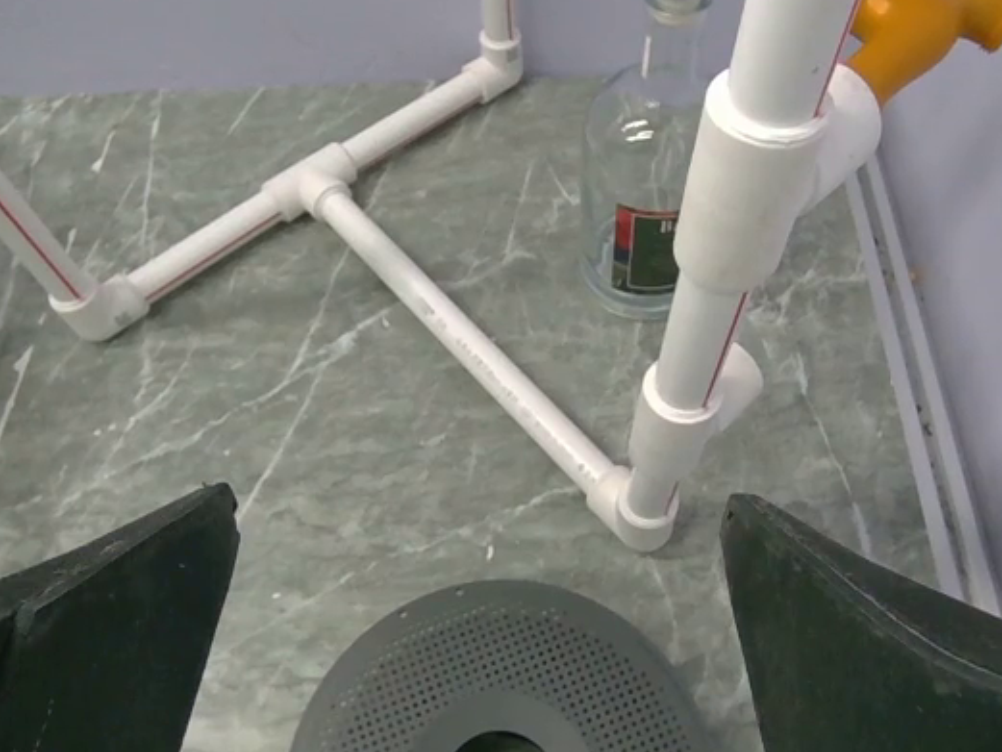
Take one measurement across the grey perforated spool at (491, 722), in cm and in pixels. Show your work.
Physical size ≈ 18.7 cm
Edges: (300, 722), (699, 722)
Size in pixels = 699 - 300 = 399 px
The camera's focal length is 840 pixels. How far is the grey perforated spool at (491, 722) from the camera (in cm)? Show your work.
Depth = focal length * physical size / size in pixels = 840 * 18.7 / 399 = 39.4 cm
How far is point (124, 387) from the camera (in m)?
0.58
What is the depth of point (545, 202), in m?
0.64
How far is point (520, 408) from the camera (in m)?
0.52
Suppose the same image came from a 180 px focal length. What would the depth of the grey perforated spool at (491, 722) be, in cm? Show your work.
Depth = focal length * physical size / size in pixels = 180 * 18.7 / 399 = 8.4 cm
